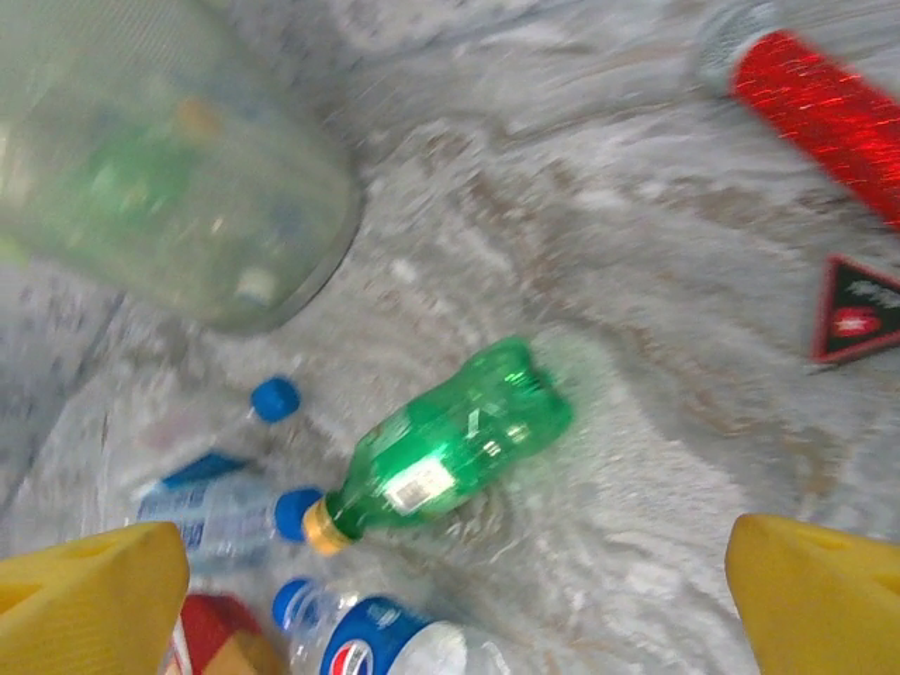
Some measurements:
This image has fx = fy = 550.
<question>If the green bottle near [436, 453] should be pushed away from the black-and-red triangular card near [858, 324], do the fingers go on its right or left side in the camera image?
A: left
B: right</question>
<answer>B</answer>
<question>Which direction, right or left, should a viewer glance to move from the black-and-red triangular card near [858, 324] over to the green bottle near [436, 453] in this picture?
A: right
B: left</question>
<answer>B</answer>
